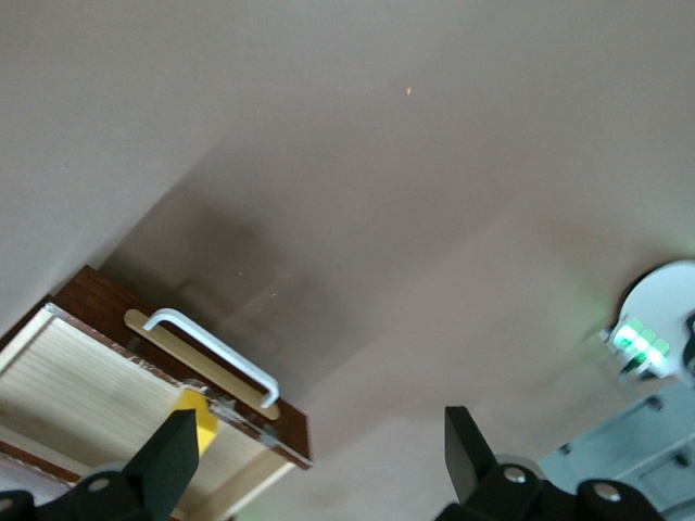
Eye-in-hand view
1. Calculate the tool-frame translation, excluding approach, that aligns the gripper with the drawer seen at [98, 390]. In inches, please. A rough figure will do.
It's 11 in to the left and 5 in down.
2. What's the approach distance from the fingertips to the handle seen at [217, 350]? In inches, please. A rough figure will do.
11 in or so.
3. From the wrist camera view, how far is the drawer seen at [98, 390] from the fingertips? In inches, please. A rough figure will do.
Around 17 in, I'd say.
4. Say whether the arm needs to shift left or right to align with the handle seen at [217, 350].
Left, I think.
